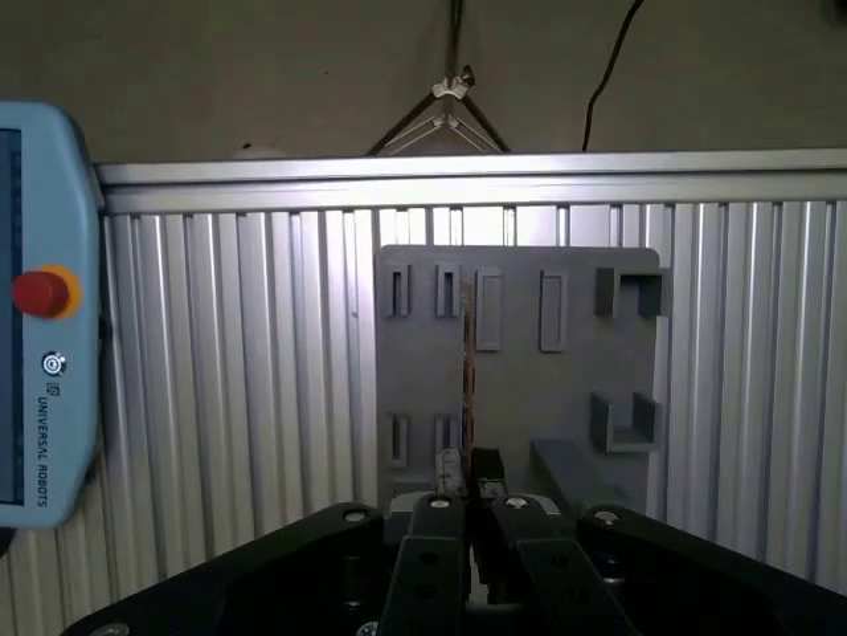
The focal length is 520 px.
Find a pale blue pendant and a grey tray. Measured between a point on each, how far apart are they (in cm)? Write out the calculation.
Pale blue pendant: at (40, 396), depth ≈ 35.7 cm
Grey tray: at (556, 396), depth ≈ 39.0 cm
Offset in the image plane ≈ 36.4 cm
Depth offset = 39.0 - 35.7 = 3.3 cm
Straight-line distance = √(offset in the image plane² + depth offset²) = √(36.4² + 3.3²) = 36.5 cm
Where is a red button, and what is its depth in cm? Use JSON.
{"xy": [40, 293], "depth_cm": 32.9}
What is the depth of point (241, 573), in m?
0.091
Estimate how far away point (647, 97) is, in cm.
110.1
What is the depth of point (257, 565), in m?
0.094
